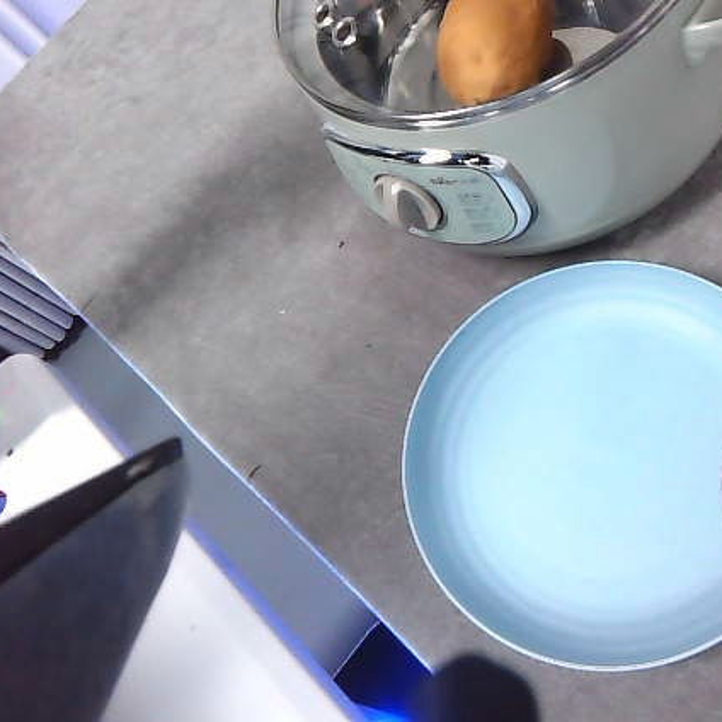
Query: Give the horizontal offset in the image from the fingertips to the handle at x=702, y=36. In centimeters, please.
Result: 10.7 to the right
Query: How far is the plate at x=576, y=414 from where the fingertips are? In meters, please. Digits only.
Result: 0.274
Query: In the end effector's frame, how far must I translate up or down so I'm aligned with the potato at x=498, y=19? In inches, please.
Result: 2.7 up
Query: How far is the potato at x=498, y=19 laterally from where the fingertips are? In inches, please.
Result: 0.8 to the right
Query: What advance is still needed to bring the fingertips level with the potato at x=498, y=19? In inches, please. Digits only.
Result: 12.7
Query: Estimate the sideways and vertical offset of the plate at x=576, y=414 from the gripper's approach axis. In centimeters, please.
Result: 6.1 to the right / 12.2 down
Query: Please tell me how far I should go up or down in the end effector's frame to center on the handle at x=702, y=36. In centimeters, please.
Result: 6.2 up
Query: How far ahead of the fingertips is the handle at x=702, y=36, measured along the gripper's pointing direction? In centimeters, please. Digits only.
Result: 24.4
